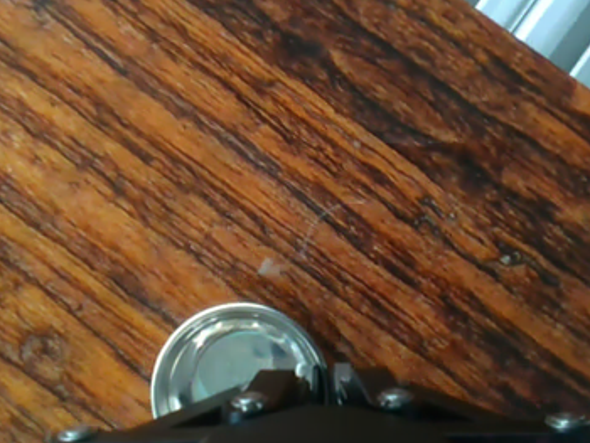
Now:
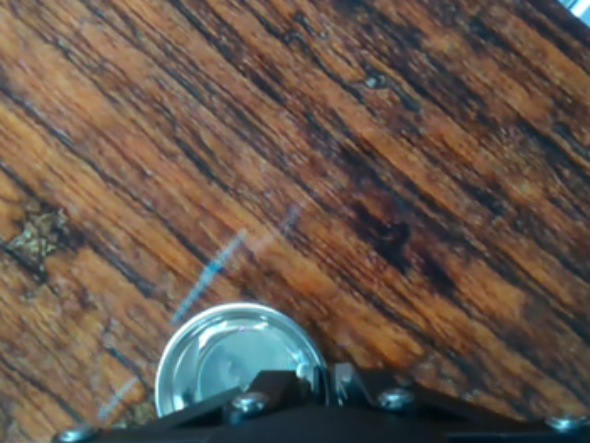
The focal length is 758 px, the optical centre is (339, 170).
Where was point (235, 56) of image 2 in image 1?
[365, 244]
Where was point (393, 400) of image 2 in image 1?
on the gripper
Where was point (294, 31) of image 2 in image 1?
[422, 214]
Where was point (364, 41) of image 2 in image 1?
[495, 218]
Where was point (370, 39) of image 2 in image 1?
[500, 216]
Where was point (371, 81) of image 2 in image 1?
[506, 258]
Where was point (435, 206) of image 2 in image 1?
[584, 381]
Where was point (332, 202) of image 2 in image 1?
[477, 385]
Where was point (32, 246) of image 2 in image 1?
out of view
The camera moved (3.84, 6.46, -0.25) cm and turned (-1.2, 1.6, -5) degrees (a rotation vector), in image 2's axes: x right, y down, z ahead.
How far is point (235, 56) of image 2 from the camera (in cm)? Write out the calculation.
In image 1: (365, 244)
Lens distortion: small
Without the rotation = (365, 244) rotated by (1.2, -1.6, 5) degrees = (338, 229)
Parallax in y = 229 − 56 = 173 px
Pixels from centre = 229 − 170 = 59 px
Depth = (focal length × move down − pixels from centre × move ahead) / parallax = (758 × 6.46 − 59 × (-0.25)) / 173 = (4896.68 − (-14.75)) / 173 = 4911.43 / 173 = 28.4 cm
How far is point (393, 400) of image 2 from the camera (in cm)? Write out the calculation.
In image 1: it moves with the camera, so can't triangulate
Estimated depth ≈ 13.6 cm
